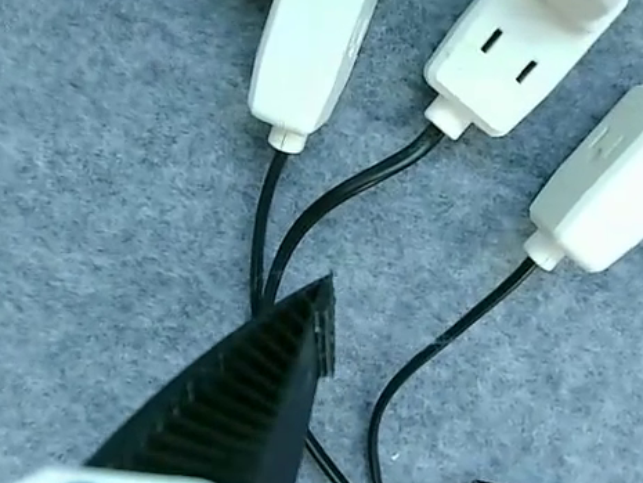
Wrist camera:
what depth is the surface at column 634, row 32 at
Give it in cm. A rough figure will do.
Maybe 17cm.
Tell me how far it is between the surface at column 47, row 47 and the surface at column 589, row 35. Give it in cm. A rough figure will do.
Close to 15cm.
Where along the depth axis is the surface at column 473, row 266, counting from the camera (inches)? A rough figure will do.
The surface at column 473, row 266 sits about 8in away.
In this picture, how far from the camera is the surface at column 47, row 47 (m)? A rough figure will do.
Estimated at 0.19m.
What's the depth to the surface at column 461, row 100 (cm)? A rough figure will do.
The camera is 16cm from the surface at column 461, row 100.
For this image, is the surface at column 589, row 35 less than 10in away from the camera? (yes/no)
Yes
